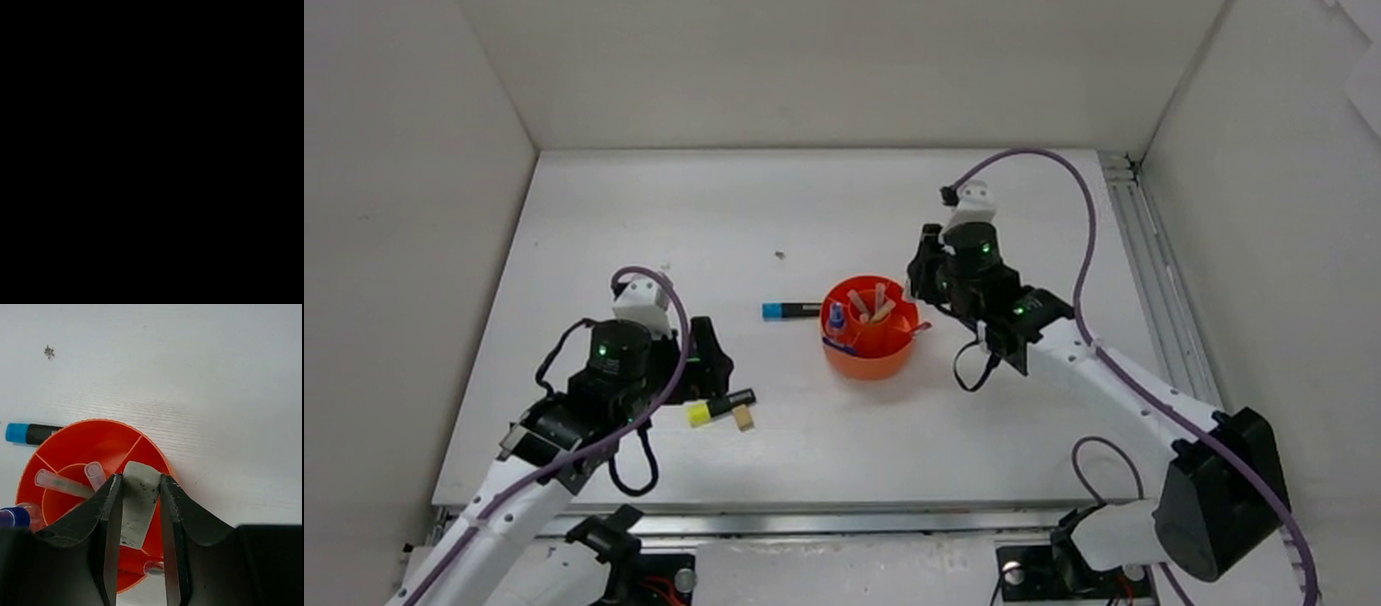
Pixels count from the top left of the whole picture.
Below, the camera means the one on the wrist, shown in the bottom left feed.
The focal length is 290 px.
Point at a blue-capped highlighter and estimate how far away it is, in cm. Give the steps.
Position in the image: (29, 433)
Opposite edges: (32, 444), (34, 423)
Span in pixels = √((34 - 32)² + (444 - 423)²) = 21 px
Physical span ≈ 2.7 cm
Depth = focal length × physical span / span in pixels = 290 × 2.7 / 21 = 37.3 cm
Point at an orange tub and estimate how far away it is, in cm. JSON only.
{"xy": [92, 431], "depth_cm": 28.1}
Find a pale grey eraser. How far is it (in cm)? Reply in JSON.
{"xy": [139, 503], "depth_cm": 15.2}
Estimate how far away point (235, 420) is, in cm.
32.3
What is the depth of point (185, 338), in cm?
36.0
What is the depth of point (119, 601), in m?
0.310
